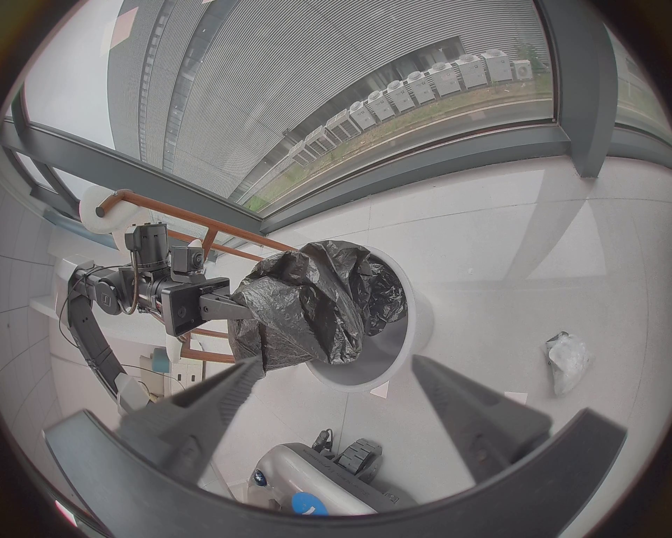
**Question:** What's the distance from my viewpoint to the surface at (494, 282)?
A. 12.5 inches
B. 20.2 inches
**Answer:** A. 12.5 inches

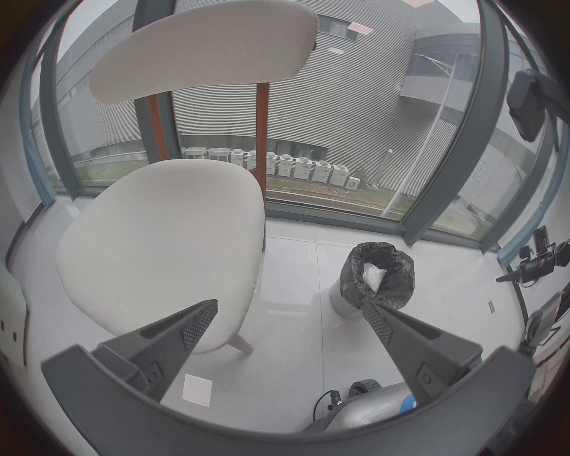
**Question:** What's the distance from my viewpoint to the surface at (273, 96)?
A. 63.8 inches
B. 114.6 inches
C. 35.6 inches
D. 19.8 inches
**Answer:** D. 19.8 inches

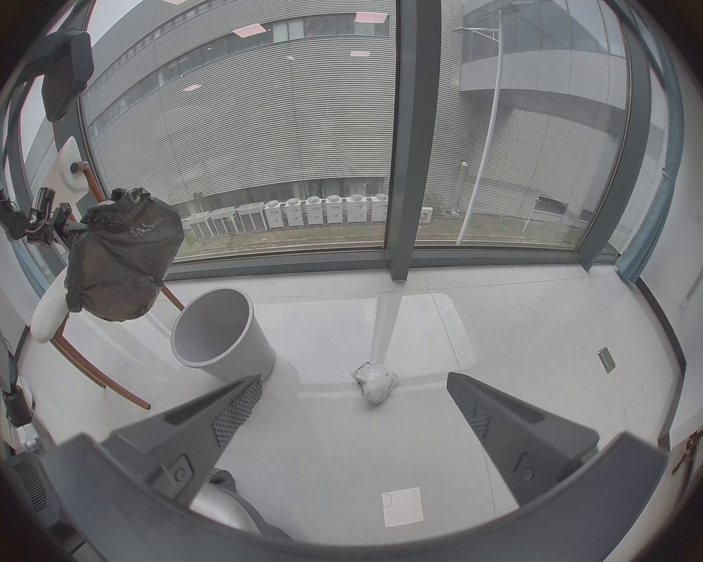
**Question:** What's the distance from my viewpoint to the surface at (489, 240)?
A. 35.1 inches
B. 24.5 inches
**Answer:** A. 35.1 inches

